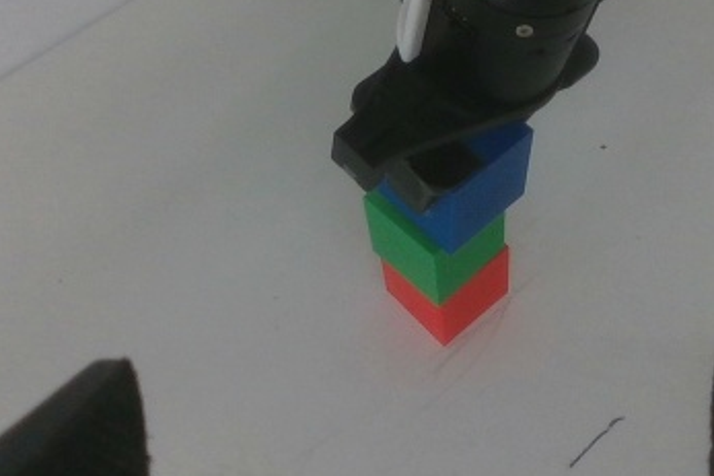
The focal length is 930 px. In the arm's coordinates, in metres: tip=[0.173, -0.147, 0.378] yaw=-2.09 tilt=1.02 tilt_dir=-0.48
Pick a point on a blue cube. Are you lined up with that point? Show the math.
Blue cube: at (482, 180)
Going straight down, the gripper lands: below the picture
Offset right in the picture: about 0.016 m
Offset up in the picture: about 0.198 m
Picture right, in the arm's axes = (cos(yaw), sin(yaw)) = (cos(-2.09), sin(-2.09)) = (-0.496, -0.868)
Picture up, in the arm's axes = (-sin(yaw), cos(yaw)) = (0.868, -0.496)
Move = offset right * picture right + offset up * picture up = 0.016 * (-0.496, -0.868) + 0.198 * (0.868, -0.496) = (0.164, -0.112) m
Target = tip + move = (0.173, -0.147) + (0.164, -0.112) = (0.337, -0.259) m
Length of the move = sqrt(0.164^2 + (-0.112)^2) = 0.199 m
Lined up (within 0.02 m)? 0.199 >= 0.02, so no
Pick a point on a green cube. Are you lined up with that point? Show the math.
Green cube: at (410, 238)
Going straight down, the gripper lands: below the picture
Offset right in the picture: about -0.019 m
Offset up in the picture: about 0.200 m
Picture right, in the arm's axes = (cos(yaw), sin(yaw)) = (cos(-2.09), sin(-2.09)) = (-0.496, -0.868)
Picture up, in the arm's axes = (-sin(yaw), cos(yaw)) = (0.868, -0.496)
Move = offset right * picture right + offset up * picture up = -0.019 * (-0.496, -0.868) + 0.200 * (0.868, -0.496) = (0.183, -0.083) m
Target = tip + move = (0.173, -0.147) + (0.183, -0.083) = (0.356, -0.230) m
Length of the move = sqrt(0.183^2 + (-0.083)^2) = 0.201 m
Lined up (within 0.02 m)? 0.201 >= 0.02, so no
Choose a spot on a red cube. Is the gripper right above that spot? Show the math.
Red cube: at (468, 306)
Going straight down, the gripper lands: below the picture
Offset right in the picture: about 0.007 m
Offset up in the picture: about 0.207 m
Picture right, in the arm's axes = (cos(yaw), sin(yaw)) = (cos(-2.09), sin(-2.09)) = (-0.496, -0.868)
Picture up, in the arm's axes = (-sin(yaw), cos(yaw)) = (0.868, -0.496)
Move = offset right * picture right + offset up * picture up = 0.007 * (-0.496, -0.868) + 0.207 * (0.868, -0.496) = (0.176, -0.109) m
Target = tip + move = (0.173, -0.147) + (0.176, -0.109) = (0.349, -0.256) m
Length of the move = sqrt(0.176^2 + (-0.109)^2) = 0.207 m
Lined up (within 0.02 m)? 0.207 >= 0.02, so no
